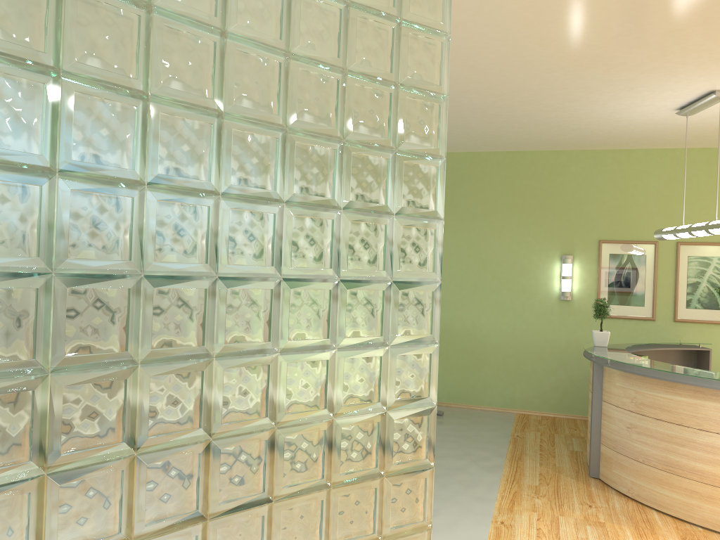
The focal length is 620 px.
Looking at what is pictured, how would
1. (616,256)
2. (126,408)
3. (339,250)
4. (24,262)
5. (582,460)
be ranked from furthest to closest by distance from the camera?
(616,256) > (582,460) > (339,250) > (126,408) > (24,262)

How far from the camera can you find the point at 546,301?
27.0 ft

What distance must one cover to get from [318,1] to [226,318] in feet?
2.98

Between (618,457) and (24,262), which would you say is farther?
(618,457)

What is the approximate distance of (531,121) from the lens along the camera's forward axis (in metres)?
6.72

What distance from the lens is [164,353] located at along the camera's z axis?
4.71 feet

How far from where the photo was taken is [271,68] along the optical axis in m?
1.63

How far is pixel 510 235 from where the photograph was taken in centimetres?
836

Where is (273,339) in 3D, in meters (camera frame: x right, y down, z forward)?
(-0.23, 0.19, 1.66)

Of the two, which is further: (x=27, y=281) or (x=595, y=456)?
(x=595, y=456)

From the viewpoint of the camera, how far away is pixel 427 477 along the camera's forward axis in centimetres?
200

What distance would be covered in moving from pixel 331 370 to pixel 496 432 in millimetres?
5925

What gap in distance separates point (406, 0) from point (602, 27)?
2784mm

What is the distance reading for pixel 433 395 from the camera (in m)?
2.01

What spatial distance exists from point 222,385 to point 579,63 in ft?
14.2

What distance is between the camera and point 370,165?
186 centimetres

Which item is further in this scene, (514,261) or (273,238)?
(514,261)

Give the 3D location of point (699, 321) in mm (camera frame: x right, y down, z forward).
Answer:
(4178, 637, 7680)

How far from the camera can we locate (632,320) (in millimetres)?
7918

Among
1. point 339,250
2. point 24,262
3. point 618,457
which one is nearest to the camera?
point 24,262

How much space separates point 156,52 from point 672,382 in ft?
15.5

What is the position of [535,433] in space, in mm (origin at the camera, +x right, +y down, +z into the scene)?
(2047, 1908, 7277)

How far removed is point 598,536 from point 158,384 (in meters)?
4.05
